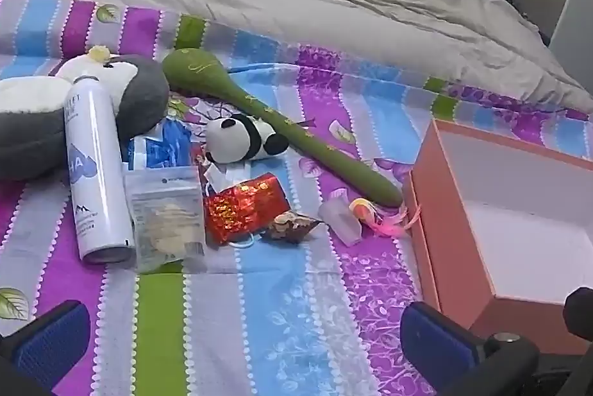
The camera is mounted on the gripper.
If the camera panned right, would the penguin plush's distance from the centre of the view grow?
yes
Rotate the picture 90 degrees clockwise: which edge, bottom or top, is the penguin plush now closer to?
top
